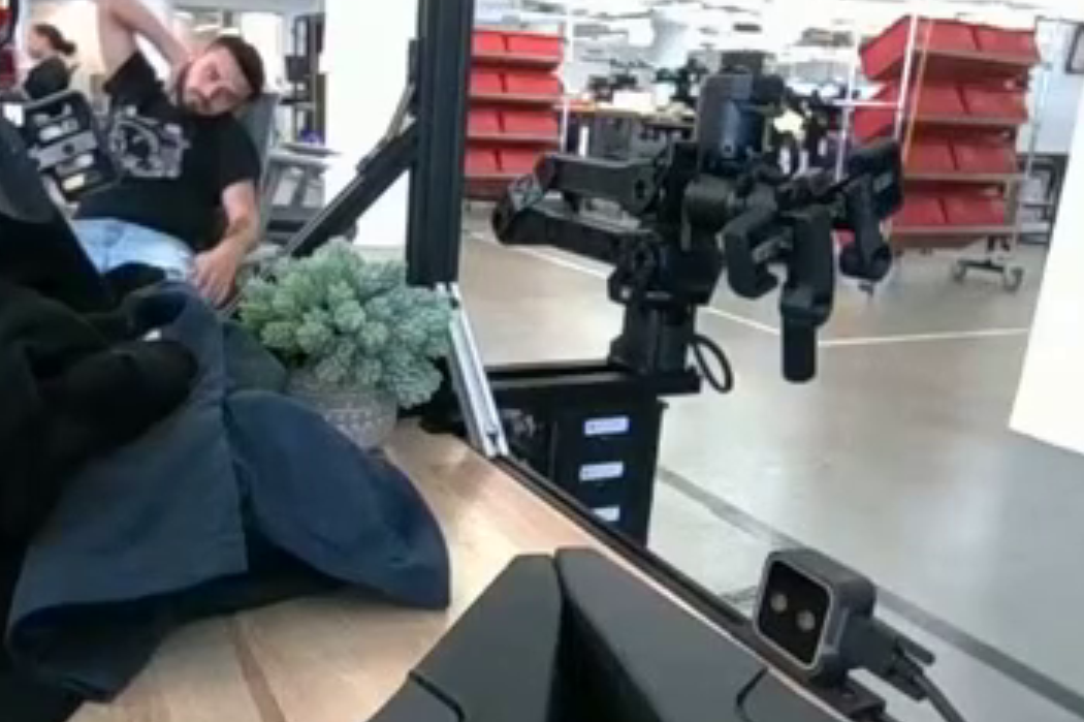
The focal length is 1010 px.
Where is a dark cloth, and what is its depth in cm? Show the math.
Position in the image: (243, 512)
Edge pixels: (83, 470), (409, 606)
Size in pixels = sqrt((409 - 83)^2 + (606 - 470)^2) = 353 px
Physical size: about 16.8 cm
Distance = focal length * physical size / size in pixels = 1010 * 16.8 / 353 = 48.1 cm
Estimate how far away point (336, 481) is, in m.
0.507
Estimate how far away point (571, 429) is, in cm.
94.4
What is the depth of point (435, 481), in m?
0.681
